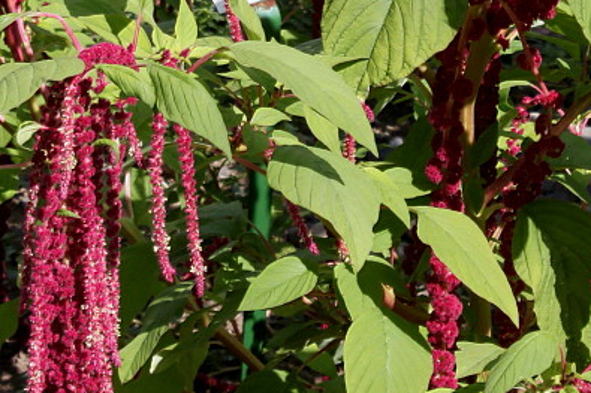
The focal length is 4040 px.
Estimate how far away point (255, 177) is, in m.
3.007
